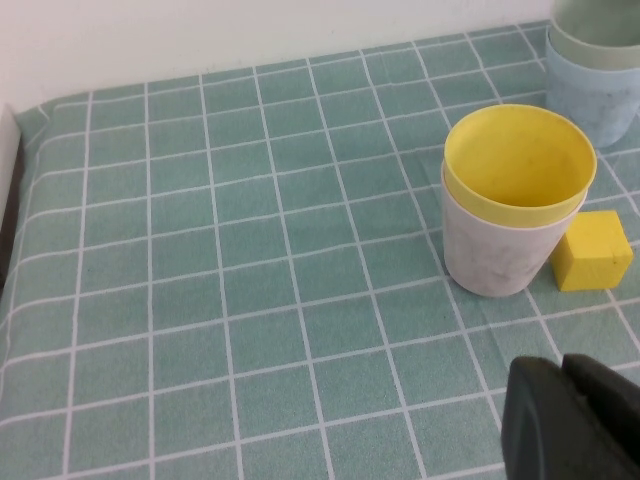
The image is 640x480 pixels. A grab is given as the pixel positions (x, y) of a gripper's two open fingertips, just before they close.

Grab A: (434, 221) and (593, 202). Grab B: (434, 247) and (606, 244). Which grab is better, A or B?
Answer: A

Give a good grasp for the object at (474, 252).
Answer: [[431, 172], [595, 206]]

